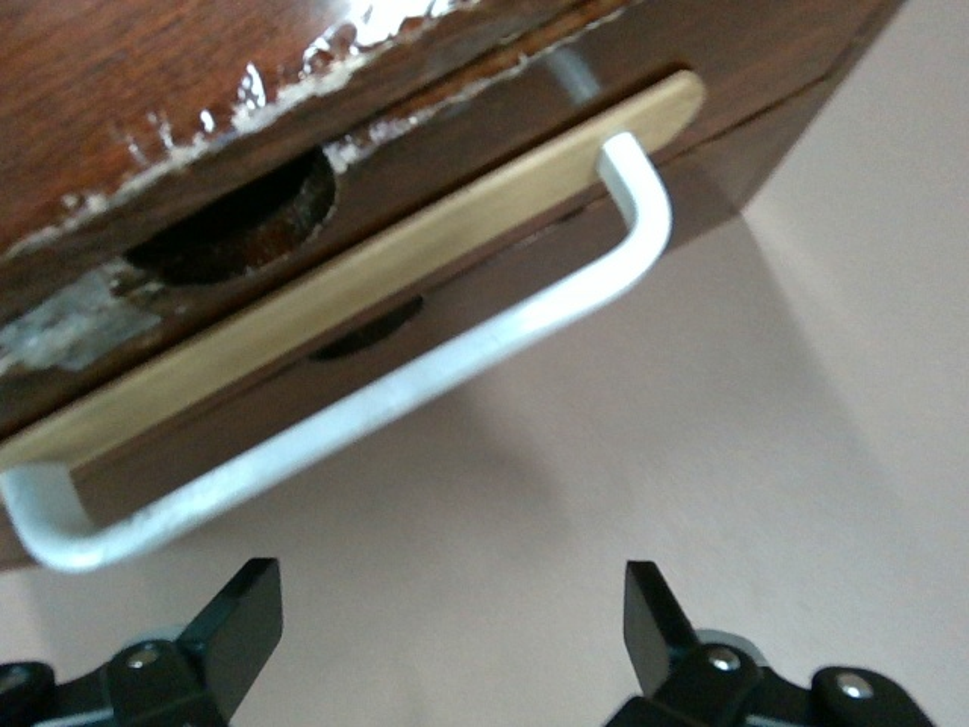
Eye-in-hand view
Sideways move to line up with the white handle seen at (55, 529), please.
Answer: left: 8.4 cm
